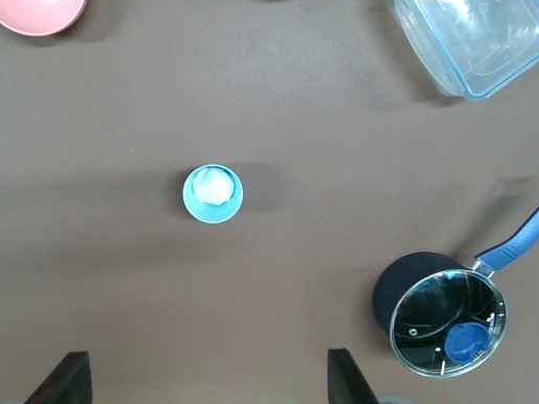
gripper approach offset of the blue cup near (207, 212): 42.9 cm.
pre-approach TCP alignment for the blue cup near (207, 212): Left by 2.8 cm / up by 0.4 cm.
